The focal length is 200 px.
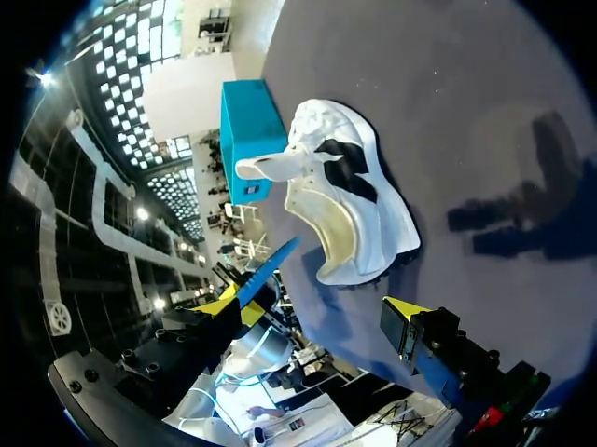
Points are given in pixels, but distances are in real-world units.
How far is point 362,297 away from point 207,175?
22.580 ft

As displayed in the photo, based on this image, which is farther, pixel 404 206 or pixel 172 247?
pixel 172 247

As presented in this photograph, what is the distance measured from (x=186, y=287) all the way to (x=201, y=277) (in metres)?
0.672

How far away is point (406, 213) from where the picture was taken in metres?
0.215

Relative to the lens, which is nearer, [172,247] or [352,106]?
[352,106]

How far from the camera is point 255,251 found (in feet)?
14.295

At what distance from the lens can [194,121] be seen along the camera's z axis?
14.187 feet

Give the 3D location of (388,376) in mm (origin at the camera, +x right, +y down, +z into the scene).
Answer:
(174, 337, 327)

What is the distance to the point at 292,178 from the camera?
0.666 feet

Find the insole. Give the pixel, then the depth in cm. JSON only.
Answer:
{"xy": [271, 265], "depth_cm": 18.1}

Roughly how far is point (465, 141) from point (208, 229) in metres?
6.830

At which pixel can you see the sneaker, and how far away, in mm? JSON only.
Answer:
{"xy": [350, 199], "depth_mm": 198}

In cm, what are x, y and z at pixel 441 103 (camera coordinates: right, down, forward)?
(13.1, -12.6, 13.5)

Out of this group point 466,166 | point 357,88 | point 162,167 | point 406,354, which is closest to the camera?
point 406,354

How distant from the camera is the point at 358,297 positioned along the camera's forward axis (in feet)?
1.213

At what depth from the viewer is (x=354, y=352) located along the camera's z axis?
44.9 cm

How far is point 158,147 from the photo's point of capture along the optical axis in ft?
15.028

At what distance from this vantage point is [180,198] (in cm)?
593.7

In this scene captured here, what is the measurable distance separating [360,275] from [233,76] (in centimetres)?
551.0
